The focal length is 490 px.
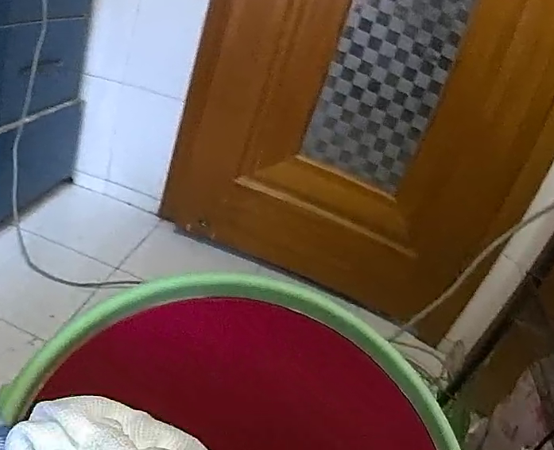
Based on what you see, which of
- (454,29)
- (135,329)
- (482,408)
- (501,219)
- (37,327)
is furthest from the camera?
(501,219)

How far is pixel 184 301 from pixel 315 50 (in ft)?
3.007

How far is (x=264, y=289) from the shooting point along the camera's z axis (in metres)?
0.278

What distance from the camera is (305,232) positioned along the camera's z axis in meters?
1.240

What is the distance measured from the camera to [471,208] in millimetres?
1159

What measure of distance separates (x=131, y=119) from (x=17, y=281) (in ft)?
1.755

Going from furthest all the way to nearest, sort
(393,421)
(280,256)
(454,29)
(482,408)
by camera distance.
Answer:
(280,256) > (454,29) > (482,408) > (393,421)

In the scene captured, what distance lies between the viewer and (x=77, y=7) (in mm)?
1045

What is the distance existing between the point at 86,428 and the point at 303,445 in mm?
246

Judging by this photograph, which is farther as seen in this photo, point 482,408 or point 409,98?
point 409,98

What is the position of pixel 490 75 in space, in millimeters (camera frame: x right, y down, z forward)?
(502, -364, 1024)

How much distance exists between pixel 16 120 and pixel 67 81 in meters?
0.212

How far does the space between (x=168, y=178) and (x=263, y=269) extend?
340 mm

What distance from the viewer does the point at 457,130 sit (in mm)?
1091

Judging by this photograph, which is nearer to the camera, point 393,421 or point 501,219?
point 393,421

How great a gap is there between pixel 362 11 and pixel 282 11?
0.569 feet

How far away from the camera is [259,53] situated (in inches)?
42.11

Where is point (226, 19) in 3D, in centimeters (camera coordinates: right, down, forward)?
(-8.1, -46.8, 104.2)

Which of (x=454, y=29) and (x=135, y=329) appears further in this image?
(x=454, y=29)

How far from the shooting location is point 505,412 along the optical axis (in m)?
0.530

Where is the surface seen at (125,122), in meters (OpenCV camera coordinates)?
(-0.383, -0.286, 1.258)

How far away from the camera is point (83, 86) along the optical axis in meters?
1.221

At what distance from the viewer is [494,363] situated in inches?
22.53
